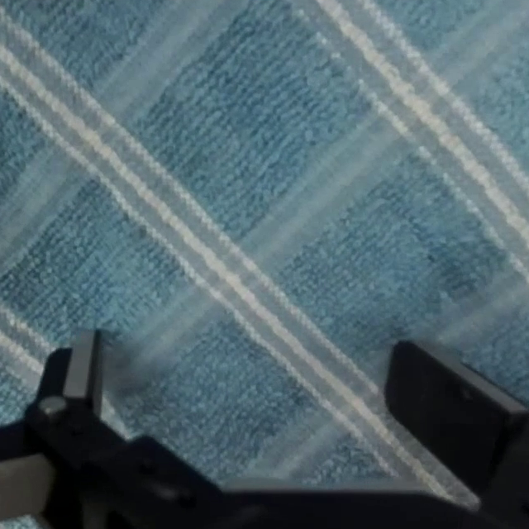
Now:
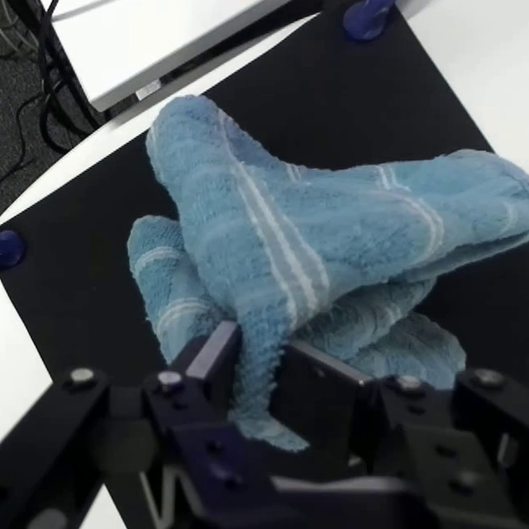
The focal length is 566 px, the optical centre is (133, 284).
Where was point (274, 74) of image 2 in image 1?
out of view
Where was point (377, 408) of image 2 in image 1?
on the gripper
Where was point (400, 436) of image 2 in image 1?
on the gripper
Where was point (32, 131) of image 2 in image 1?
out of view
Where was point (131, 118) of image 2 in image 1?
out of view
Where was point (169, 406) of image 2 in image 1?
on the gripper
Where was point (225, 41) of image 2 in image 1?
out of view
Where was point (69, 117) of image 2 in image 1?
out of view
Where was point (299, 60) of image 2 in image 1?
out of view
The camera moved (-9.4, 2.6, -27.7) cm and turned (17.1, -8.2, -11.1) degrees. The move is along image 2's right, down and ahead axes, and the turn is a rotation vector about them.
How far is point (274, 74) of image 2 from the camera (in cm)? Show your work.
Same point in image 1: out of view, so can't triangulate
Estimated depth: about 43.1 cm
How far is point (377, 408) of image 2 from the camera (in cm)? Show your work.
Same point in image 1: it moves with the camera, so can't triangulate
Estimated depth: about 12.3 cm
